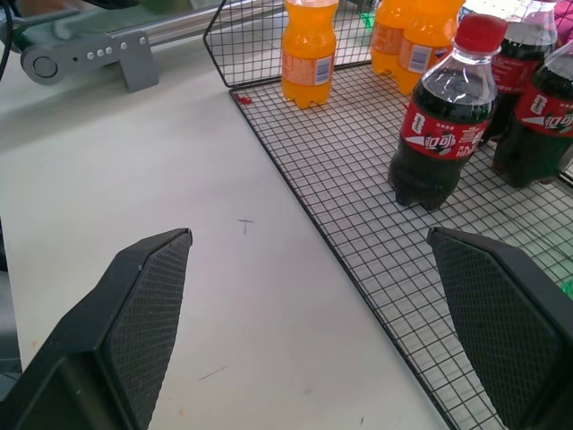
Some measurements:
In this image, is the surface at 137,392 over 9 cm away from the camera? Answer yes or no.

no

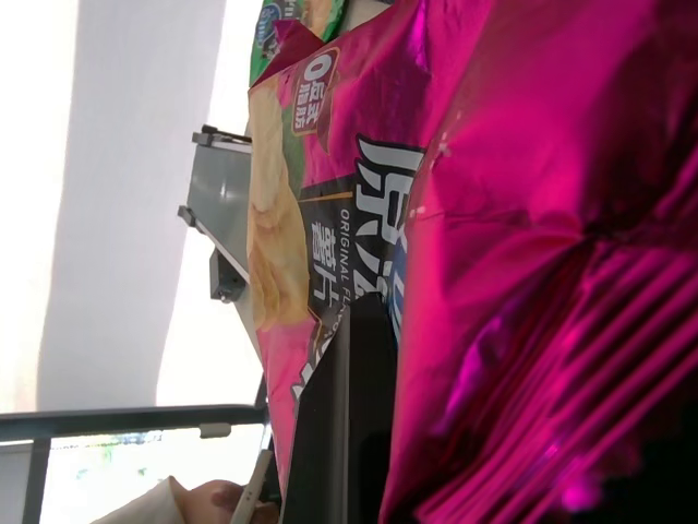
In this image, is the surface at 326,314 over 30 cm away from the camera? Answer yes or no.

no

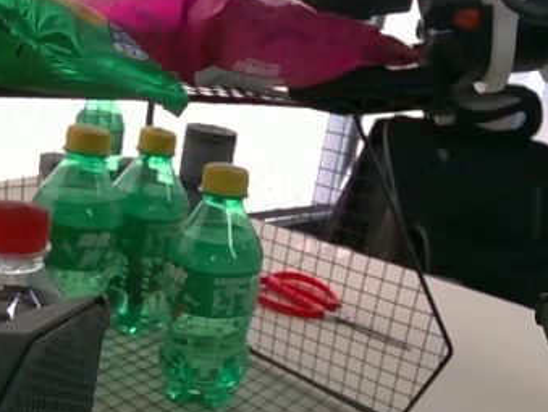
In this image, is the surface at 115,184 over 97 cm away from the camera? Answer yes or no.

no

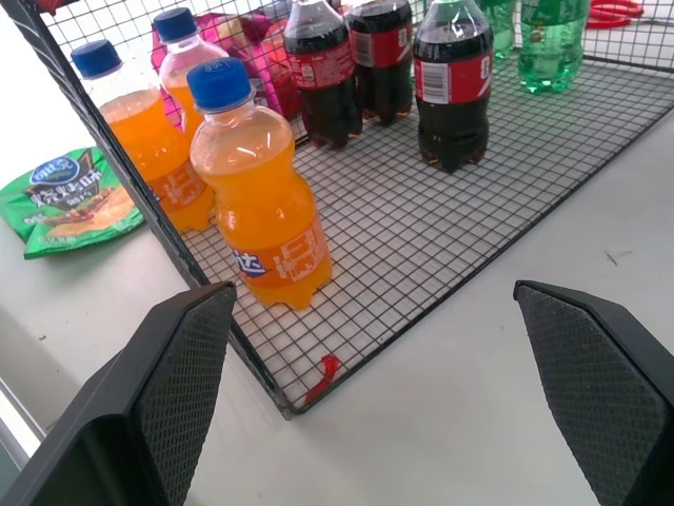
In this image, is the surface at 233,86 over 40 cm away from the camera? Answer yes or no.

no

